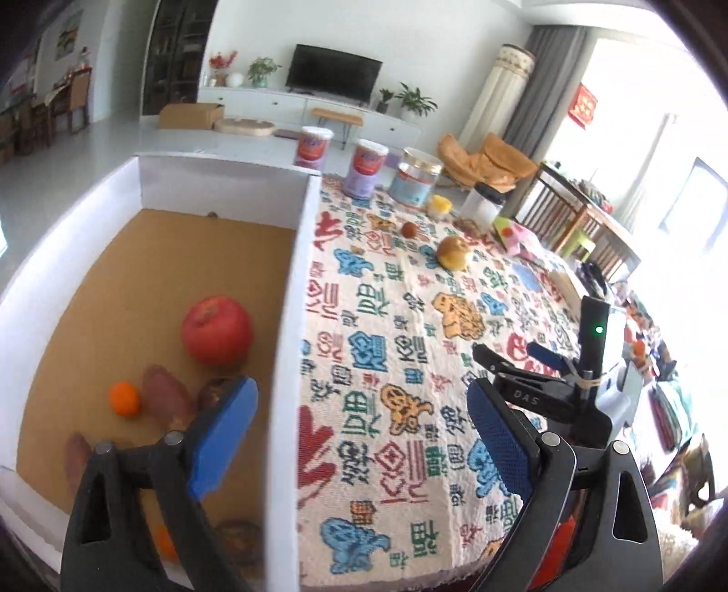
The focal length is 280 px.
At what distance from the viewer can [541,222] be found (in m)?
2.007

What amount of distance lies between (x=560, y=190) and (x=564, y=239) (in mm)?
531

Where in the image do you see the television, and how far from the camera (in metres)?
(336, 73), 2.104 metres

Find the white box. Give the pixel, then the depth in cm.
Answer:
(291, 319), 19.4 cm

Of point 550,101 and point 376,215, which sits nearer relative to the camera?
point 376,215

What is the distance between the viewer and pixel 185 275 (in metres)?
0.303

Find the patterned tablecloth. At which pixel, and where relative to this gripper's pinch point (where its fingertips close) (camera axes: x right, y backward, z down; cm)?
(401, 364), offset (4.8, -19.0, 3.9)

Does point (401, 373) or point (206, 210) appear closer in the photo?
point (401, 373)

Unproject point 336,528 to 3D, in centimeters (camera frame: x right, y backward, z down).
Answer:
(-2.0, -18.1, 19.3)

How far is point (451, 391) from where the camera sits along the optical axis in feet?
1.026

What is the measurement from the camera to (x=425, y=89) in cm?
225.1

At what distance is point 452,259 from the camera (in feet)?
1.518

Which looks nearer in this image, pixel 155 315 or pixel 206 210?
pixel 155 315

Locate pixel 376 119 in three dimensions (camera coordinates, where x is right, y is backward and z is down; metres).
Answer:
(0.165, -2.403, -1.824)

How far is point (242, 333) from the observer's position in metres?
0.233

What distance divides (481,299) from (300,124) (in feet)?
8.956

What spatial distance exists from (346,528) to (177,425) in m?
0.165

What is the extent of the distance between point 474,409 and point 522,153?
272.1 cm

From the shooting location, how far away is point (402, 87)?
88.23 inches

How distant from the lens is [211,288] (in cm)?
30.5
